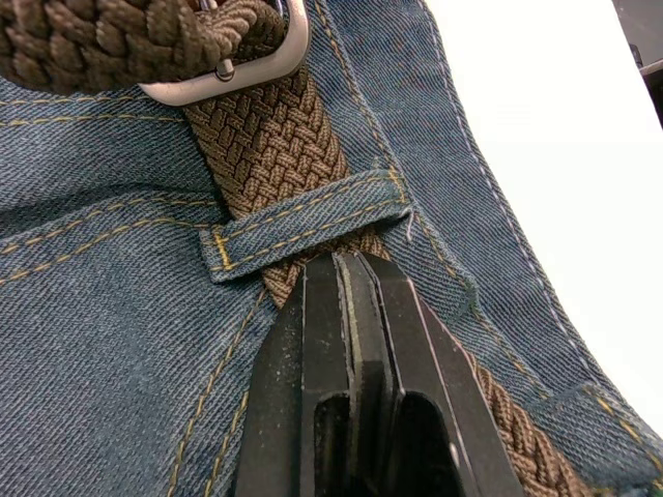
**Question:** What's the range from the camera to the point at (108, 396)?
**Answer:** 0.083 m

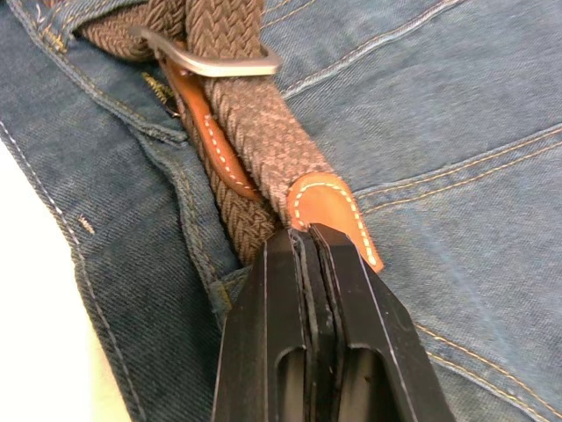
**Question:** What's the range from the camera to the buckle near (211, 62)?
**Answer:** 0.103 m

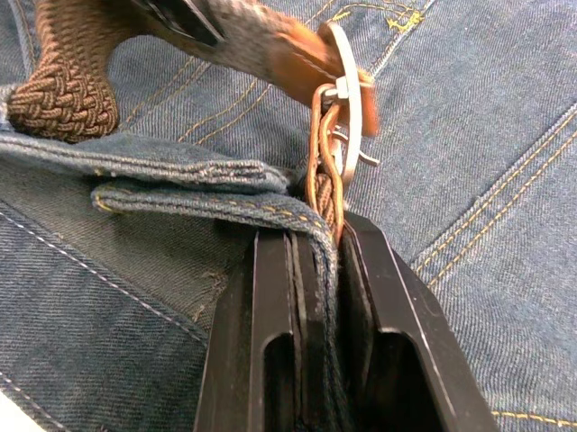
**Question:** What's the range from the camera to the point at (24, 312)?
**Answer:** 0.103 m

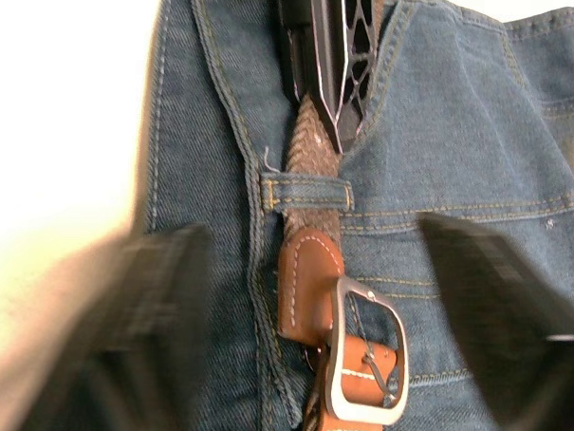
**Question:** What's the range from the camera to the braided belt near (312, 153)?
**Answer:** 0.130 m

